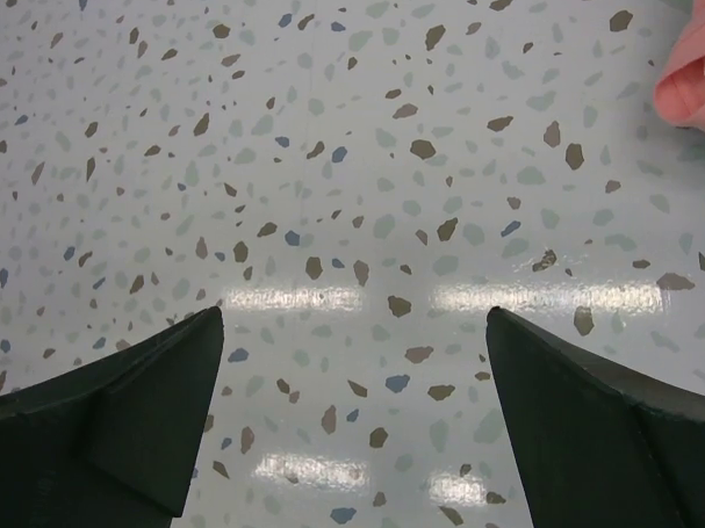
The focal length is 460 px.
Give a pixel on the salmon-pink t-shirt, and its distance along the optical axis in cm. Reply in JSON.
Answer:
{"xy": [688, 91], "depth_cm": 26.3}

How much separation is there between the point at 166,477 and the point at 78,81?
1.769 feet

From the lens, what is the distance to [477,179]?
13.68 inches

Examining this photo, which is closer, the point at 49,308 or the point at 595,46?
the point at 595,46

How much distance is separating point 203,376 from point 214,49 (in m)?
0.42

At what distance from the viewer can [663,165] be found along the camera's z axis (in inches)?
12.20

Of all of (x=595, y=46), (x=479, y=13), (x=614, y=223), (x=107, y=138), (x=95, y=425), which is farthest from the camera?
(x=107, y=138)

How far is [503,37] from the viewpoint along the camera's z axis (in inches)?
14.33

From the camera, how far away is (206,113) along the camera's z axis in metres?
0.44

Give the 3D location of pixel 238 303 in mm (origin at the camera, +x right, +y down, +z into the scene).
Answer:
(-96, 33, 388)

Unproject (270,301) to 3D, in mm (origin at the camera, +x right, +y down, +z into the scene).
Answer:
(-68, 31, 379)

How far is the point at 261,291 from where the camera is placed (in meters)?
0.38

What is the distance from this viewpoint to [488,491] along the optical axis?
302mm

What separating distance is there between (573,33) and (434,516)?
1.219ft

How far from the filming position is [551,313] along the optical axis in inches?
12.31

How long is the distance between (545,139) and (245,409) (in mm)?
312

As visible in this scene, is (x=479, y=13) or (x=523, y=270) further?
(x=479, y=13)

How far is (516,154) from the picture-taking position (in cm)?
34.2
